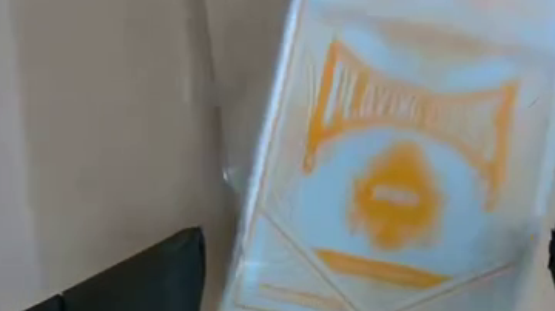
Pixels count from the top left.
jaws-to-orange-printed card pack at <406, 222> translation: 0.3 cm to the right, 0.7 cm up, 0.2 cm forward
